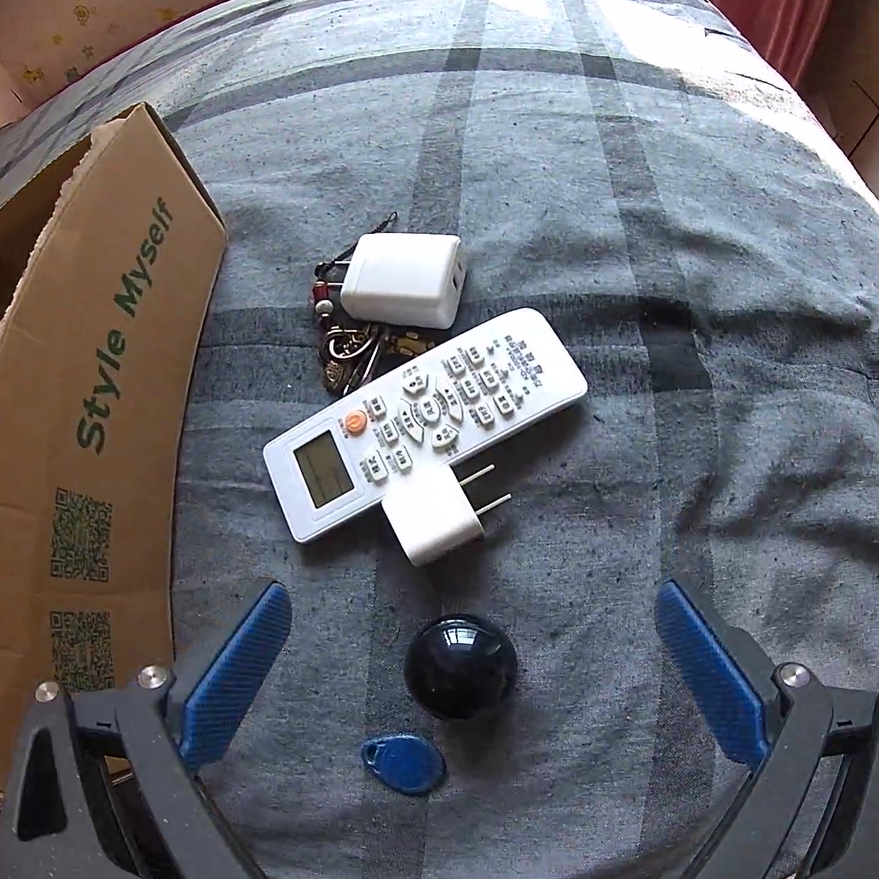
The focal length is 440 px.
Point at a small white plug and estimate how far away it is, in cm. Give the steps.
Location: (445, 516)
Edges: (428, 466), (467, 541)
Size in pixels = √((467 - 428)² + (541 - 466)²) = 85 px
Real size ≈ 3.1 cm
Depth = focal length · real size / size in pixels = 440 · 3.1 / 85 = 16.0 cm
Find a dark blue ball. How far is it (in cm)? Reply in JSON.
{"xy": [461, 665], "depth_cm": 12.7}
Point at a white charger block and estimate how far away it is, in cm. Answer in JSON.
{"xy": [405, 281], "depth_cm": 18.3}
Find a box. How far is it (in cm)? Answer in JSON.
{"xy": [102, 386], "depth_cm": 12.8}
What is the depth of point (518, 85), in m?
0.253
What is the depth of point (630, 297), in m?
0.193
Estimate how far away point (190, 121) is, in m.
0.275
